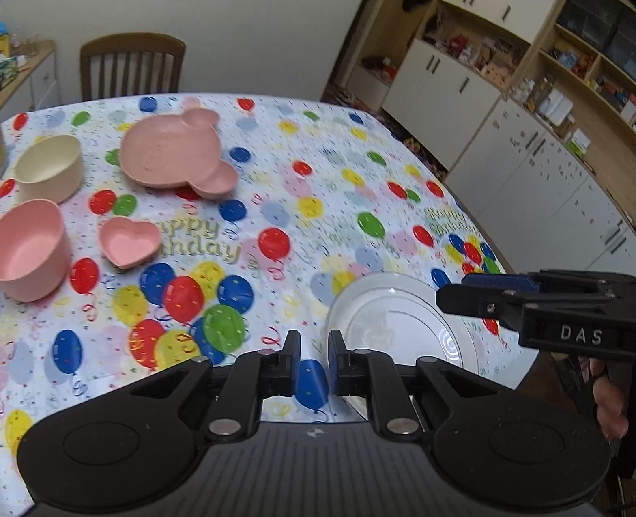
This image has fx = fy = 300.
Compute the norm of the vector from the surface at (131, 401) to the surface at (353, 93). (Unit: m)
3.368 meters
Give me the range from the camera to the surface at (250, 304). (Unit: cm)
31.7 centimeters
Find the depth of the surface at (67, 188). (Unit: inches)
11.4 inches
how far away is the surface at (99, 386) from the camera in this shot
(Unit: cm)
20.5 centimeters
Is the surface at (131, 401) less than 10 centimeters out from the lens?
yes
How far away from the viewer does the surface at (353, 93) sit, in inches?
113.4 inches
